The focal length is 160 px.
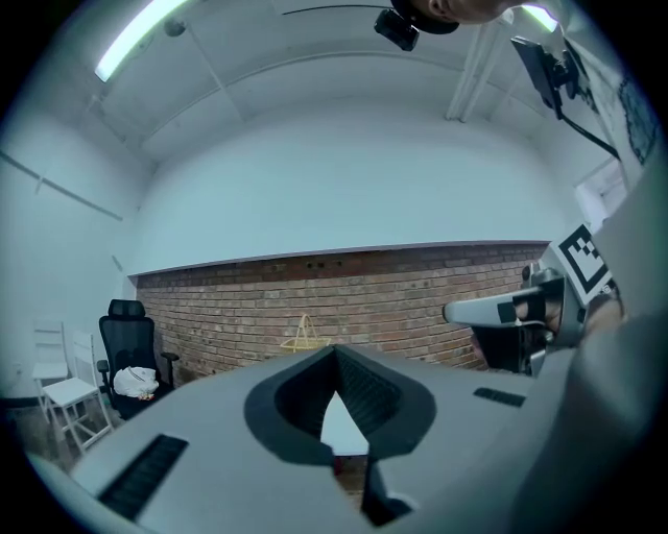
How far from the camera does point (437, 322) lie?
0.86 m

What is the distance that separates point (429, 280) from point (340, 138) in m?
1.23

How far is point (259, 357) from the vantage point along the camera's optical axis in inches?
35.73

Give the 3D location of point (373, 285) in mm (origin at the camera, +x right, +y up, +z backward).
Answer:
(248, -104, -947)

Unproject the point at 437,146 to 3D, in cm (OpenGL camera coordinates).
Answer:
(84.9, 98.7, -94.6)

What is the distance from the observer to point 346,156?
0.98 m

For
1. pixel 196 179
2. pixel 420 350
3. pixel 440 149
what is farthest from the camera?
pixel 196 179

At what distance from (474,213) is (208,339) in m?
2.12

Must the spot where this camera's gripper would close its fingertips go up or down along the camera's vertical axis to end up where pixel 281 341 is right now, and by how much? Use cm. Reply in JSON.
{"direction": "down", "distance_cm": 41.1}

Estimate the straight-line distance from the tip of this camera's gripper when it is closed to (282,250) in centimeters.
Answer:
84.8

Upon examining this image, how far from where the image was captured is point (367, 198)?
2.956ft

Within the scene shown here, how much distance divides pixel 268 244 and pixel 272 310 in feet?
1.38

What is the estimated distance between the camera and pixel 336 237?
2.865 ft

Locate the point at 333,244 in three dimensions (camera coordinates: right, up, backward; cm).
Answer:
(0.4, 13.2, -86.7)

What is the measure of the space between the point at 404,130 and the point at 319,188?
92.7 cm

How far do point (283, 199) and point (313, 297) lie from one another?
2.172ft

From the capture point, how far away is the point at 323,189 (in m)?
0.94

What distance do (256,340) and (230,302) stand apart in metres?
0.33

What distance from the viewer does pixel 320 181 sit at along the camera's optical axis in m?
0.95

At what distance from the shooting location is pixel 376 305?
921 millimetres

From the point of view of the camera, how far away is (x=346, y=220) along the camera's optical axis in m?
0.89

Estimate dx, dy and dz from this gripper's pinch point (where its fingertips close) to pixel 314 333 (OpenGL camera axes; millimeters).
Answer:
(-117, -340, -800)

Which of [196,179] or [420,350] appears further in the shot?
[196,179]

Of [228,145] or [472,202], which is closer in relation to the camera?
[472,202]

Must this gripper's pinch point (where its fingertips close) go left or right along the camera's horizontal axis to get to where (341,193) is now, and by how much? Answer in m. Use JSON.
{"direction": "right", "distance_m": 0.048}

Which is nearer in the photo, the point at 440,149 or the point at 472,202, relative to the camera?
the point at 472,202

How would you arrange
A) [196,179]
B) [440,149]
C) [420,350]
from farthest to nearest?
[196,179], [440,149], [420,350]
